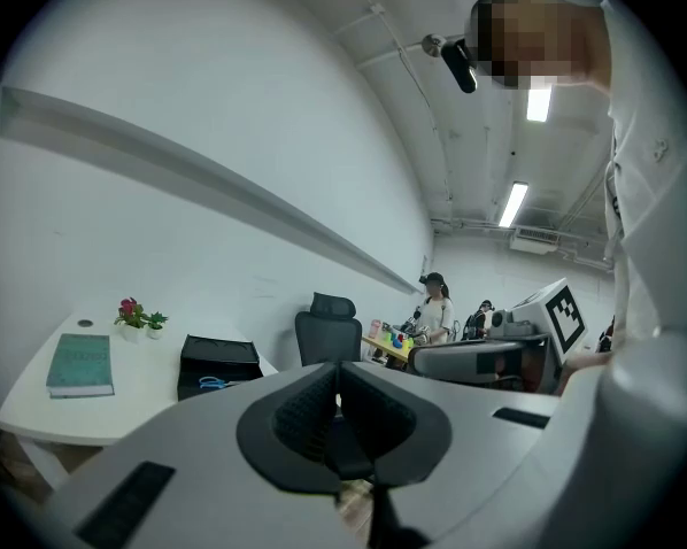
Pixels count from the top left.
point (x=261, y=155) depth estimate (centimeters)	63
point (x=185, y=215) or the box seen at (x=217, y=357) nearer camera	box seen at (x=217, y=357)
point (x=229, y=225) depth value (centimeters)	71
